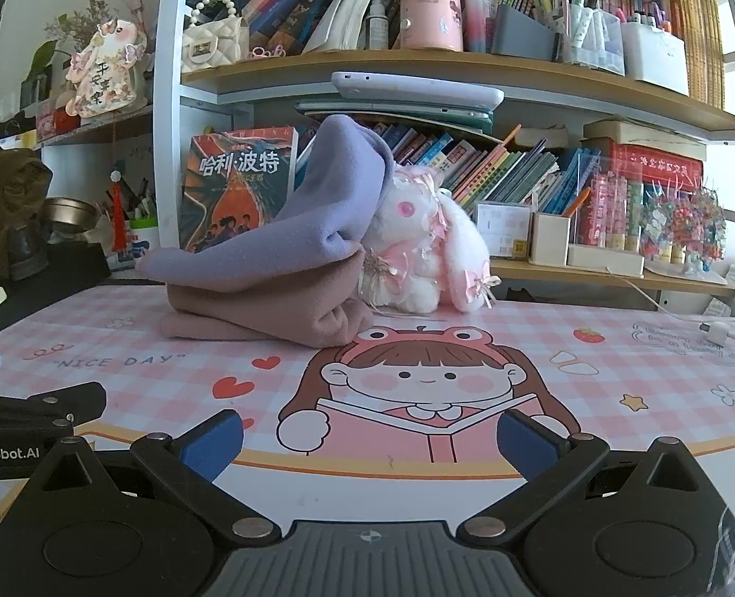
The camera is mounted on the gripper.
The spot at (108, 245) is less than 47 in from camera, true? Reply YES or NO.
YES
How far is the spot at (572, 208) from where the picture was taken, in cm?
around 50.4 cm
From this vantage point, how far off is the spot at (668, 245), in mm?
around 487 mm
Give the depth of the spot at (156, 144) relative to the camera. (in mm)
around 507 mm
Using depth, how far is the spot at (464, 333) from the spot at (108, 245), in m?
around 0.685 m
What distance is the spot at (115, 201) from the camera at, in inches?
around 22.5 in
